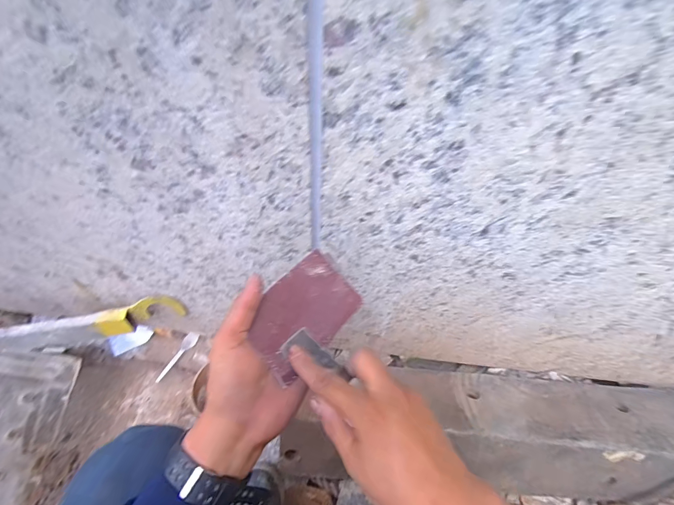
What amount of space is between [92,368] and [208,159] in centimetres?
73.1

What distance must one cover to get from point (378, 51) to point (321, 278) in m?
0.214

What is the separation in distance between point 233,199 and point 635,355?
2.626ft

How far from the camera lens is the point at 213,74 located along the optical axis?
315 mm

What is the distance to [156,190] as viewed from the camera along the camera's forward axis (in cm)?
44.1

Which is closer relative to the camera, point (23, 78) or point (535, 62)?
point (535, 62)

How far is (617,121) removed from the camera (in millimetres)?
310

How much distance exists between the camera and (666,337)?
60.5cm

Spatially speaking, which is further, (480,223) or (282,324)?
(480,223)

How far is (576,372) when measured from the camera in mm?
770

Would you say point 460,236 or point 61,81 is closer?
point 61,81

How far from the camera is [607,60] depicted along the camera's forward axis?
0.898 ft

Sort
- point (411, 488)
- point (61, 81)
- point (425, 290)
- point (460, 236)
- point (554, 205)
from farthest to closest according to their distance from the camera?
point (425, 290)
point (460, 236)
point (554, 205)
point (61, 81)
point (411, 488)

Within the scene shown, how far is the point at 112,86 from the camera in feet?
1.099

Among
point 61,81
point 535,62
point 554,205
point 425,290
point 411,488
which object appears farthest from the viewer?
point 425,290

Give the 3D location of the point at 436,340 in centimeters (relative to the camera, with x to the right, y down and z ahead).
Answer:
(20.5, 18.3, 70.8)

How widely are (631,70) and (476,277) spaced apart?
30.7 centimetres

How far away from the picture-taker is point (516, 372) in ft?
2.601

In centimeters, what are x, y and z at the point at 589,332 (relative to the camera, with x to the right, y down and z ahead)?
(45.3, 14.3, 61.6)

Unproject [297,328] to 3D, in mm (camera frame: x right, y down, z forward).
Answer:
(-37, 72, 323)

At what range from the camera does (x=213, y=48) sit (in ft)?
0.973

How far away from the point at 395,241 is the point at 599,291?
1.077 feet

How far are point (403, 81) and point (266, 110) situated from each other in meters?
0.133
